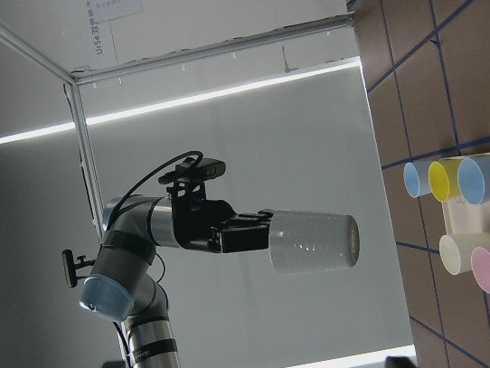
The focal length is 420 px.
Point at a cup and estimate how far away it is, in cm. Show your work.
Pixel: (457, 248)
Endpoints: (468, 233), (470, 268)
Apparent size = √((470 − 468)² + (268 − 233)²) = 35 px
Actual size ≈ 6.5 cm
Depth = focal length × actual size / apparent size = 420 × 6.5 / 35 = 78.0 cm
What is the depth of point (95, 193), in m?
1.41
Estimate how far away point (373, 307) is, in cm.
255.2
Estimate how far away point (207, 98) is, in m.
2.58
